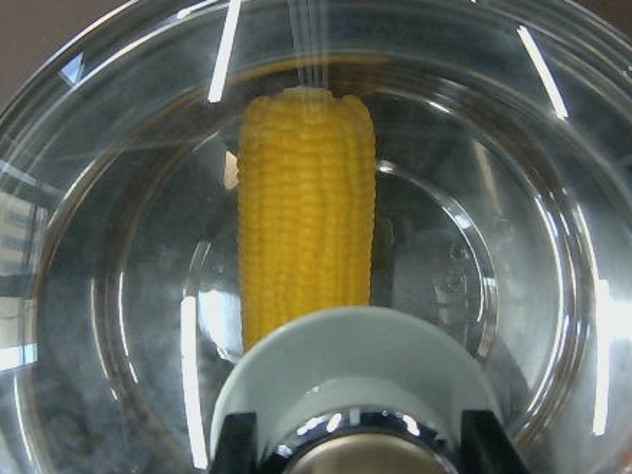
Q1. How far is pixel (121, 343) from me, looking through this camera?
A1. Around 28 centimetres.

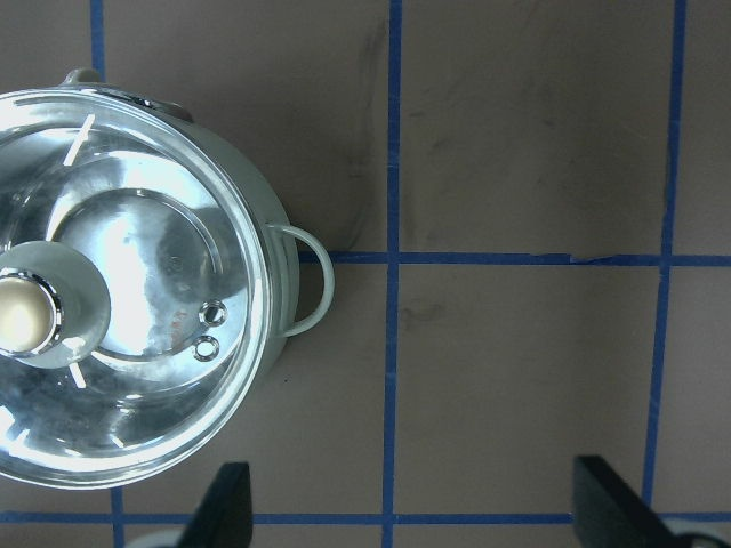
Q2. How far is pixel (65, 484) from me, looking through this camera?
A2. Around 35 centimetres.

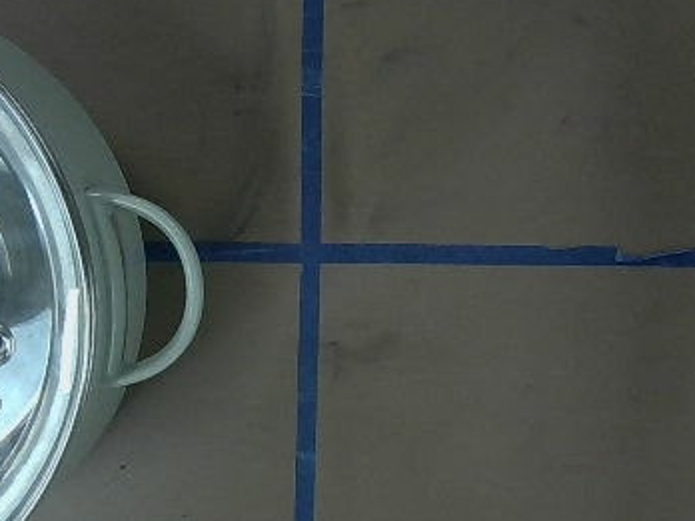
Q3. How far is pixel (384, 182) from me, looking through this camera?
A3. Around 47 centimetres.

